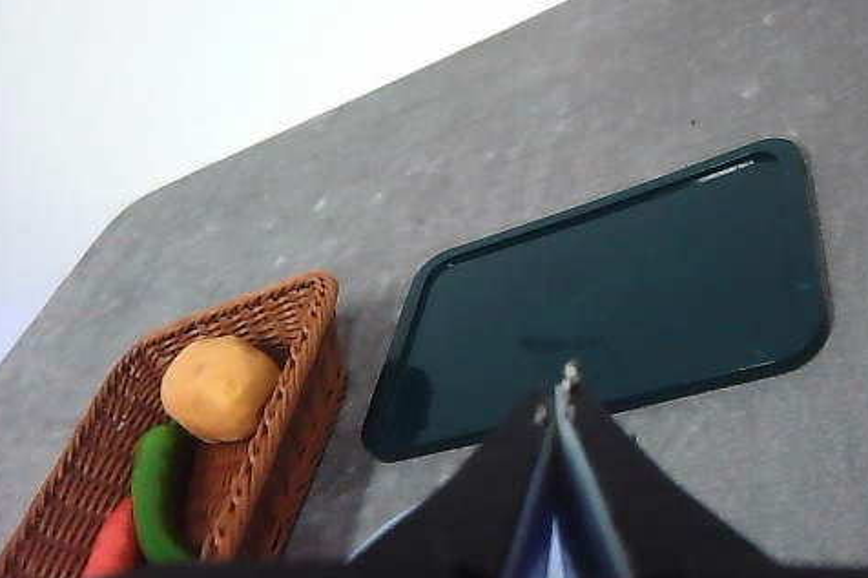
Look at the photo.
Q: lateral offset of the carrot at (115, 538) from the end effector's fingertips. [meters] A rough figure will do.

Close to 0.25 m to the left.

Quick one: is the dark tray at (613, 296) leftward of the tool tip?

no

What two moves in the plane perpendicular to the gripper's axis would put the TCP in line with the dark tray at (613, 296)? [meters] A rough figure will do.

Move the gripper 0.03 m to the right and 0.12 m down.

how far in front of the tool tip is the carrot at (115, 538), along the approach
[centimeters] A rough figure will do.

Around 27 cm to go.

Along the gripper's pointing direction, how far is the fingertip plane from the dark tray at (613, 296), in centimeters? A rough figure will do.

The dark tray at (613, 296): 30 cm.

